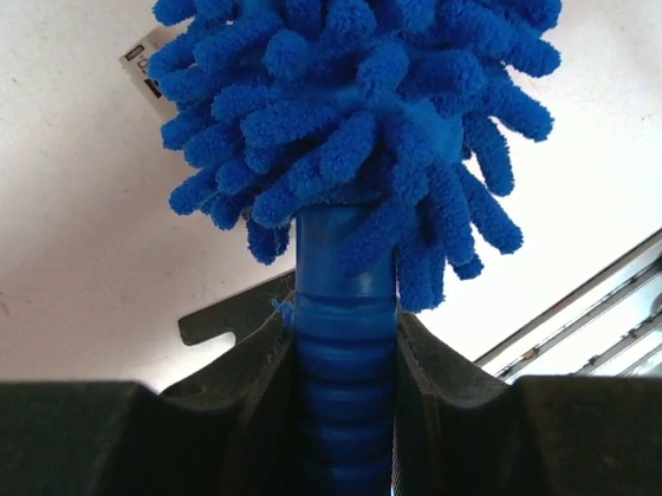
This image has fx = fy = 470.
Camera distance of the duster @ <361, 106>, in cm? Around 9.5 centimetres.
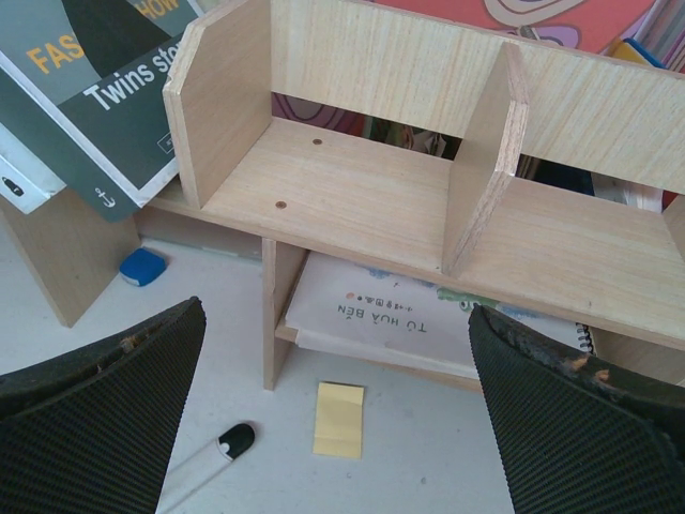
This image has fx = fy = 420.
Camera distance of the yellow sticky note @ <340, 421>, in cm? Around 46.1 centimetres.
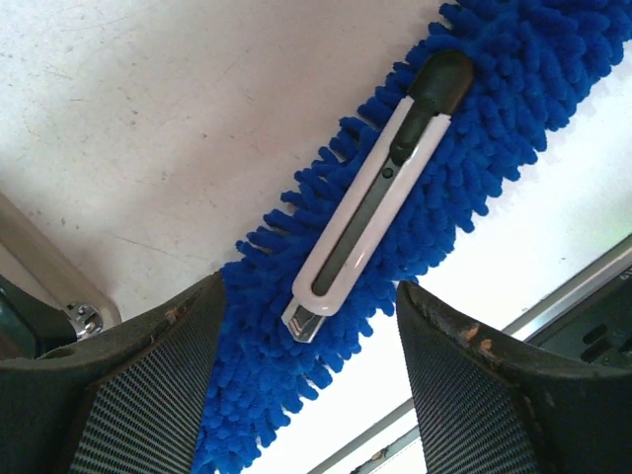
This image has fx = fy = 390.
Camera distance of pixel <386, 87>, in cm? Around 21.8 centimetres.
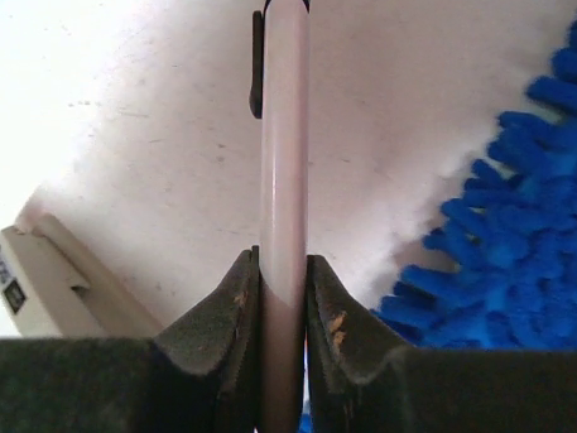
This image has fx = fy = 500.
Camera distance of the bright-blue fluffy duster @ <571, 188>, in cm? Around 15.9 centimetres.
